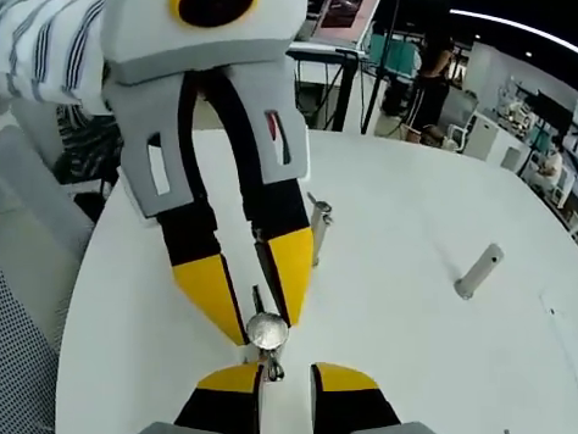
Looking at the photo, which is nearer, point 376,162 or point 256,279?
point 256,279

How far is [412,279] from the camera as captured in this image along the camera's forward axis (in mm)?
233

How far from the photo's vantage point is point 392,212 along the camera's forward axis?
31.6 centimetres

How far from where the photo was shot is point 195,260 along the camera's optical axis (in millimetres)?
97

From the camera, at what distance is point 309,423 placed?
124 millimetres

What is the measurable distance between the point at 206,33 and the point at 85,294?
0.220 meters

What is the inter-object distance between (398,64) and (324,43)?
119.5cm

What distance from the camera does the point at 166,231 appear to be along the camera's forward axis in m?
0.094

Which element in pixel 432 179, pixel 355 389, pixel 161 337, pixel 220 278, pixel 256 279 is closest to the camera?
pixel 355 389

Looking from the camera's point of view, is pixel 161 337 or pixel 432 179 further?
pixel 432 179

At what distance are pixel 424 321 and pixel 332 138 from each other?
1.240 ft

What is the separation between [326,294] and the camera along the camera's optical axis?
0.679 ft

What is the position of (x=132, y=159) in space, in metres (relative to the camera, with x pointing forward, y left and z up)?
(0.089, 0.062, 0.025)

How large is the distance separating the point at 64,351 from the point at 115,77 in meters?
0.198

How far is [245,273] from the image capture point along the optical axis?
21.3 centimetres

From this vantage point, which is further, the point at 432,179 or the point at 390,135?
the point at 390,135

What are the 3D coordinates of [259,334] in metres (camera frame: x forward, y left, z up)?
(0.108, 0.013, -0.053)

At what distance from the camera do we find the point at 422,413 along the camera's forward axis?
129 millimetres

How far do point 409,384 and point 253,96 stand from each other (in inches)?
8.28

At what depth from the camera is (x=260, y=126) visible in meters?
0.106

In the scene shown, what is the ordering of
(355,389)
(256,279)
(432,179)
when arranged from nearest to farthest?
1. (355,389)
2. (256,279)
3. (432,179)

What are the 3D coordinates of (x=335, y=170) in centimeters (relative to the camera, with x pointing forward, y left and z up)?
(38.0, -7.0, 7.1)

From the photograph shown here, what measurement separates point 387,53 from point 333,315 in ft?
5.866
